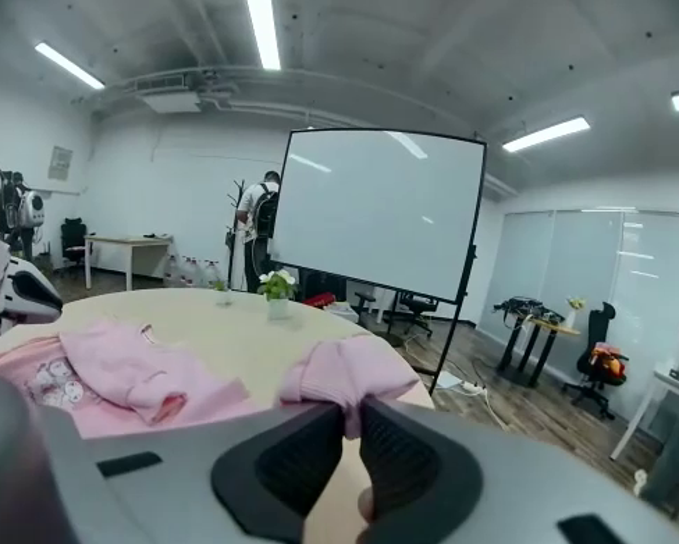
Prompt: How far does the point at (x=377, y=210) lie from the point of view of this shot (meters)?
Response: 1.13

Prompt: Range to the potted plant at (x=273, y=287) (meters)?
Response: 0.60

